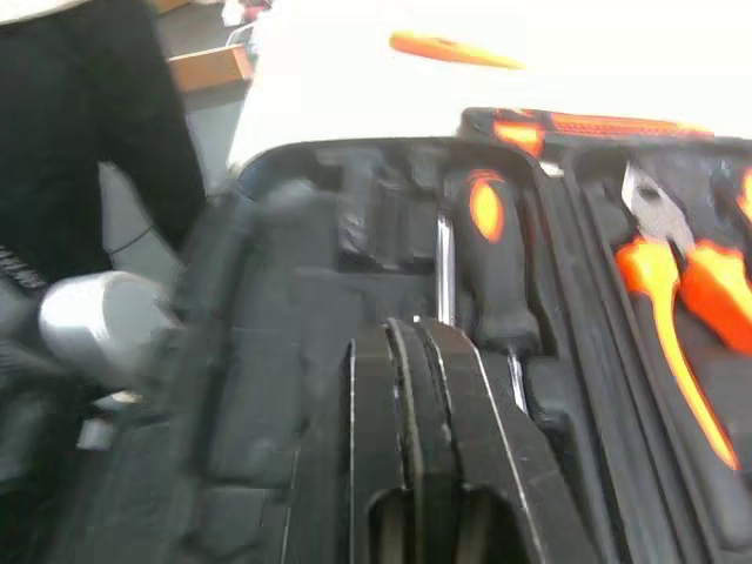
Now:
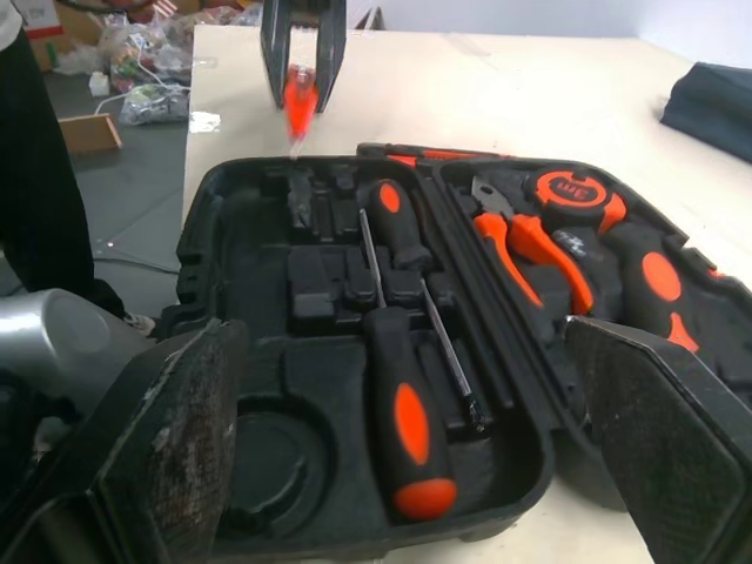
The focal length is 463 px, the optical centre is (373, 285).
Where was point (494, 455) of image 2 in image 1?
out of view
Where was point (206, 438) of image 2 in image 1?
on the gripper
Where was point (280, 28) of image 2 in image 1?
out of view
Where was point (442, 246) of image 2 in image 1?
[559, 304]
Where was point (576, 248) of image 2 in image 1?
out of view
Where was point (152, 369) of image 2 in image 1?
on the gripper
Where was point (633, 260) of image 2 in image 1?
out of view
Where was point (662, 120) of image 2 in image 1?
out of view
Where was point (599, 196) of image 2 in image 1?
out of view
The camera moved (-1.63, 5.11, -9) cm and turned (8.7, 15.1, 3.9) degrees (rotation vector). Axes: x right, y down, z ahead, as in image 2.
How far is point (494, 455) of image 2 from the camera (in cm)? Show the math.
In image 1: out of view, so can't triangulate
Depth ≈ 17.8 cm
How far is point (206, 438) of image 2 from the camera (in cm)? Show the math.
In image 1: it moves with the camera, so can't triangulate
Depth ≈ 7.3 cm
